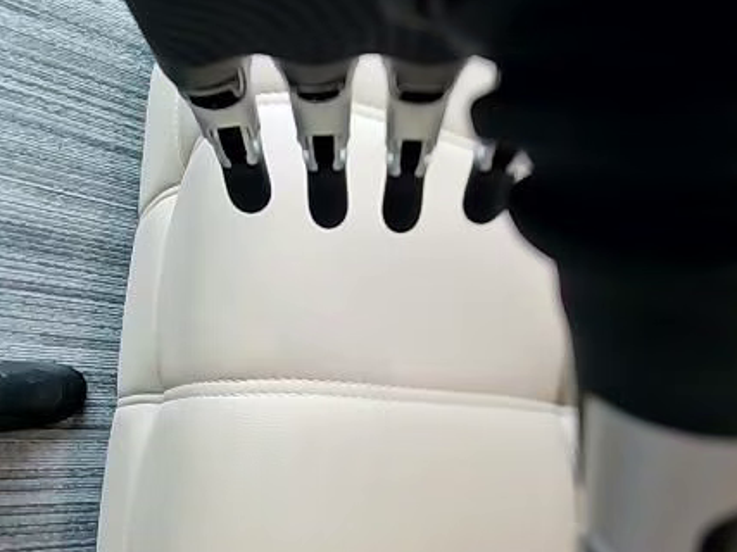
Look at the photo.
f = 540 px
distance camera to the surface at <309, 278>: 14.2 inches.
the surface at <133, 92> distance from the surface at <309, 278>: 19.6 inches.
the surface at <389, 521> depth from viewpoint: 13.1 inches.
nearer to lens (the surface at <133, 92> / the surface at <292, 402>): The surface at <292, 402>.
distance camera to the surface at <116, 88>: 27.9 inches.
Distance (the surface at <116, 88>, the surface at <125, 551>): 21.8 inches.
